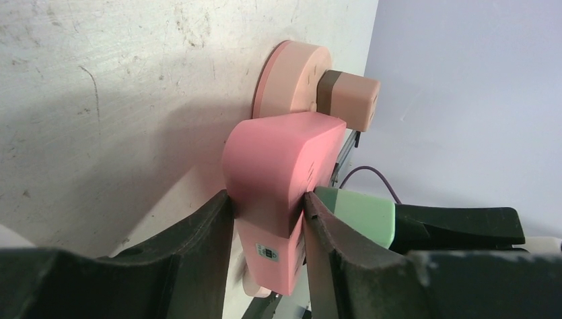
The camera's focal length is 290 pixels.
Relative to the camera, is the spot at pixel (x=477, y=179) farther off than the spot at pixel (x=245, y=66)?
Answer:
Yes.
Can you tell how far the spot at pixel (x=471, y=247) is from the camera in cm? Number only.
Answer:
18.8
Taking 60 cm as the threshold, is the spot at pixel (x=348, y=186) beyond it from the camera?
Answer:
Yes.
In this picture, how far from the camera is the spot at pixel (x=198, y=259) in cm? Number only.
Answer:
8.0
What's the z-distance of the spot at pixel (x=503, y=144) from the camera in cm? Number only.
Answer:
63.0
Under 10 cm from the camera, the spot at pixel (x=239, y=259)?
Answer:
No.
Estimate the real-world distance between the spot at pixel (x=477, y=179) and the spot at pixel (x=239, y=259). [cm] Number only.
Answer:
66.4
